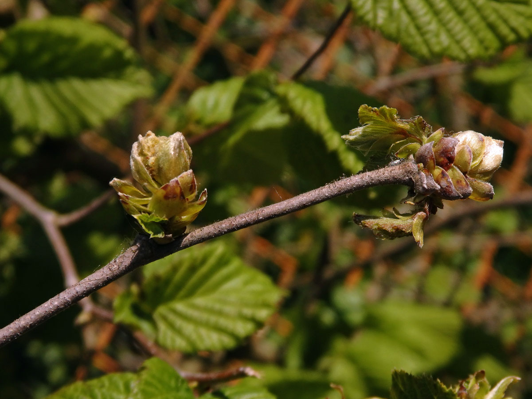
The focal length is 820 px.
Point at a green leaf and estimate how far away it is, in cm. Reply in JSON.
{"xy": [199, 301], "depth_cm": 15.0}
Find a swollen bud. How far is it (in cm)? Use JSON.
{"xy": [161, 186], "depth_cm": 10.2}
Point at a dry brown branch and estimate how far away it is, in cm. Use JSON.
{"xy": [324, 42], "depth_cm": 14.3}
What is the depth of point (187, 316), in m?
0.15
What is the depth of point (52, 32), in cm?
16.5
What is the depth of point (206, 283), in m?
0.15
